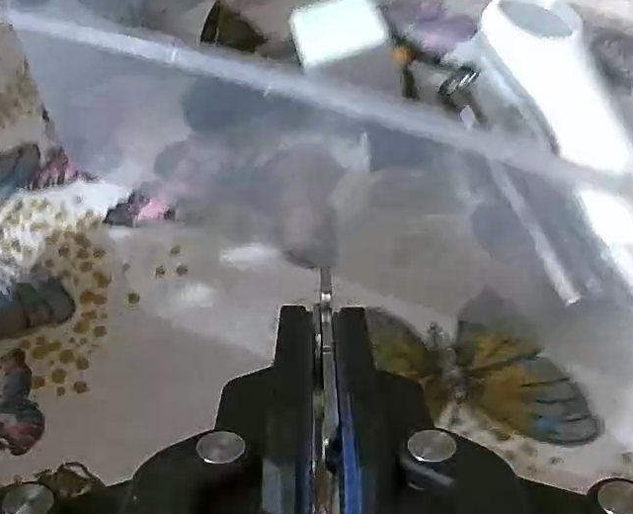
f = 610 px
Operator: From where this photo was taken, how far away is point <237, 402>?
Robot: Somewhere near 9.5 centimeters.
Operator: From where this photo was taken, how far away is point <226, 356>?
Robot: Somewhere near 17.4 centimeters.
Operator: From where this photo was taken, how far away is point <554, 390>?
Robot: Somewhere near 16.1 centimeters.
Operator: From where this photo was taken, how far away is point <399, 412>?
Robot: Somewhere near 9.3 centimeters.
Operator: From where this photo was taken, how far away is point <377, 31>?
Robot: Somewhere near 18.5 centimeters.
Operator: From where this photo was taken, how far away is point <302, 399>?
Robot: Somewhere near 9.3 centimeters.
